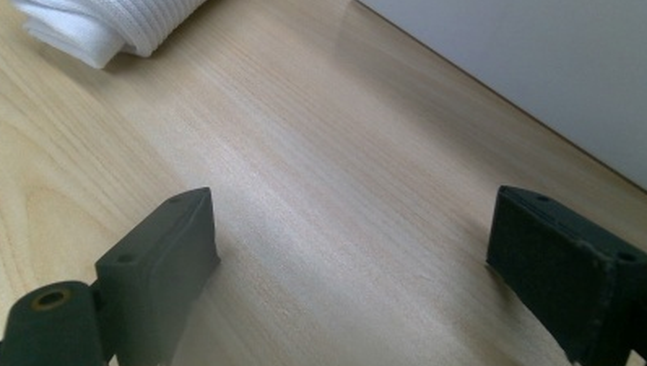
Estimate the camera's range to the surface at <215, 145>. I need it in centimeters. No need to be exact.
12 cm

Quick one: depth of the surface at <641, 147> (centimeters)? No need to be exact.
11 cm

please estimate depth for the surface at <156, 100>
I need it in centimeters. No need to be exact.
13 cm

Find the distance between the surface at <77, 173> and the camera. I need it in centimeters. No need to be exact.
12 cm

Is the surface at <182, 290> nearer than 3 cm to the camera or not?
no

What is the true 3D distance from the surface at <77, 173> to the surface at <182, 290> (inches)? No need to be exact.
3 in

